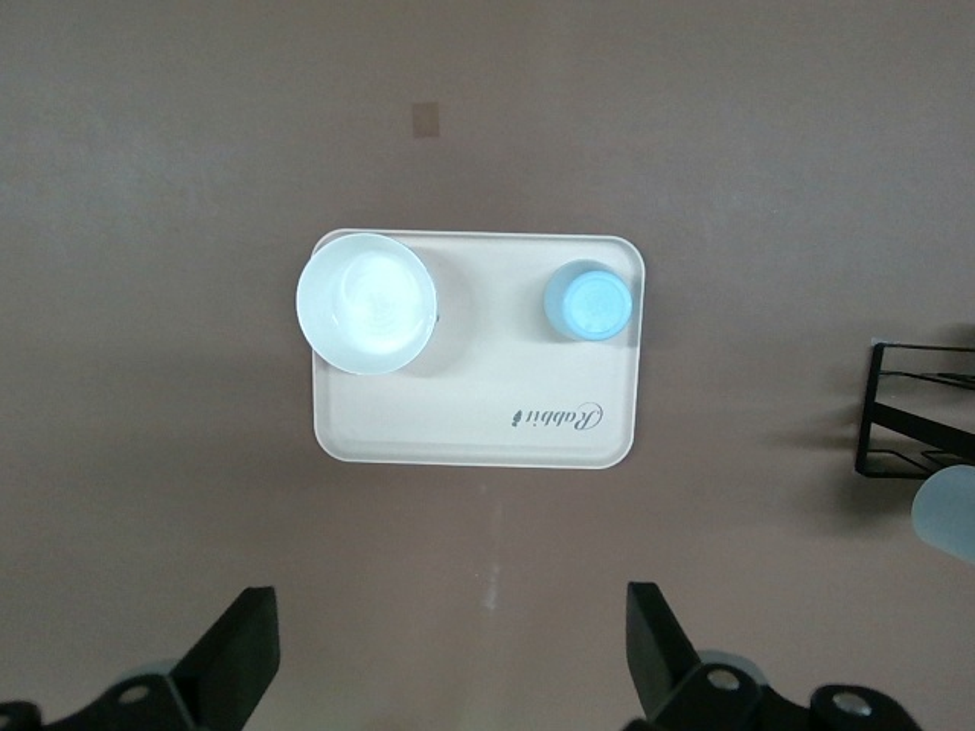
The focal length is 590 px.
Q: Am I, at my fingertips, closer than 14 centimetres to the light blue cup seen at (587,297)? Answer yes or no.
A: no
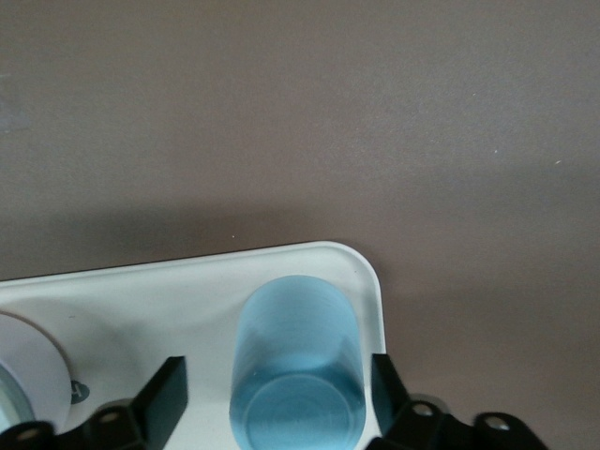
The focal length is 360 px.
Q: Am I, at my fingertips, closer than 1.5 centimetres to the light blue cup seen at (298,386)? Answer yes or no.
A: no
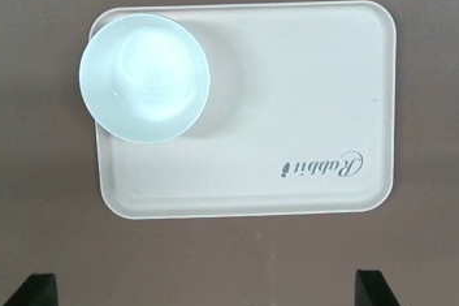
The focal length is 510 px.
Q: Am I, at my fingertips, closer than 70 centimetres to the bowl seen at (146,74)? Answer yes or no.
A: yes
